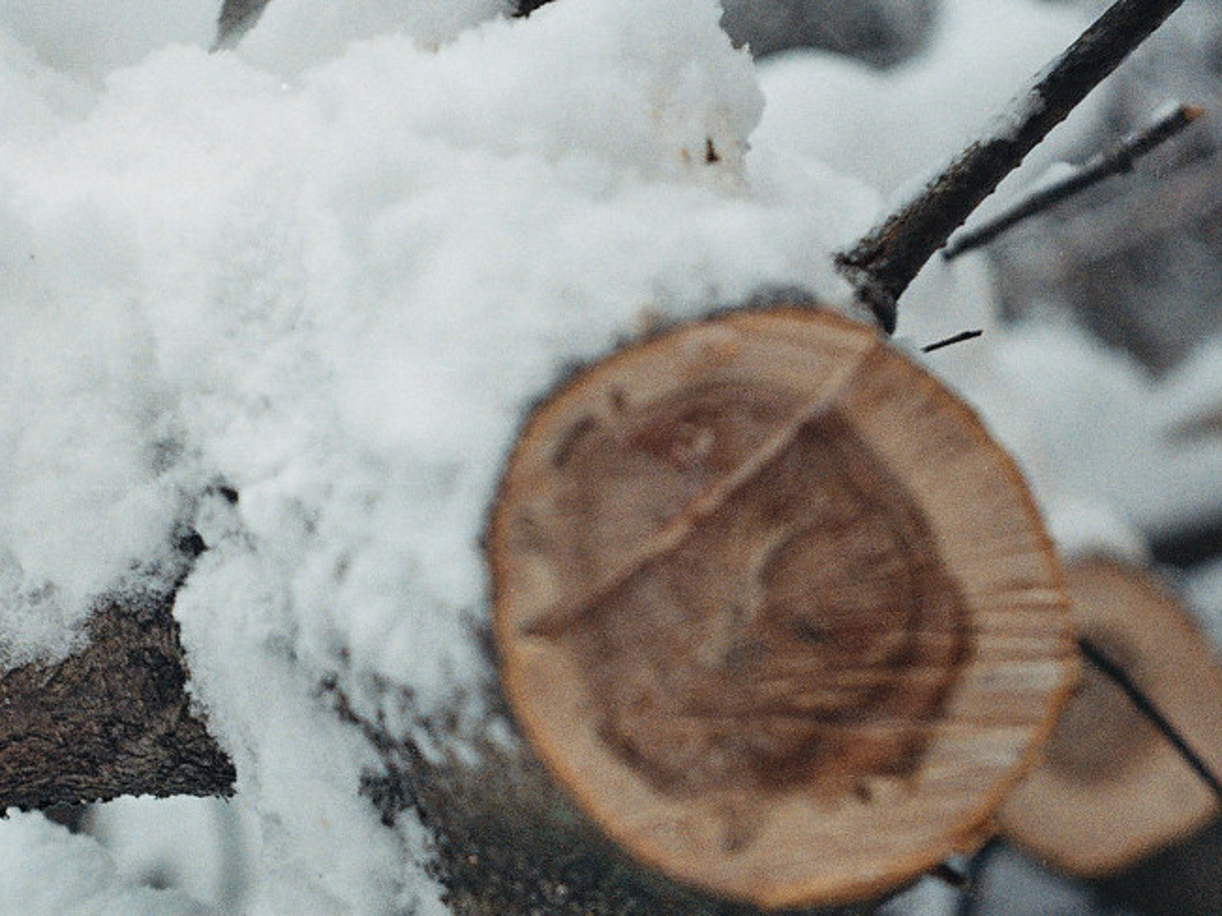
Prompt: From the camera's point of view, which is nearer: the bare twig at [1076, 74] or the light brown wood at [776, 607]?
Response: the light brown wood

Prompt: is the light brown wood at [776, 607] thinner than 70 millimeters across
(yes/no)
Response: no

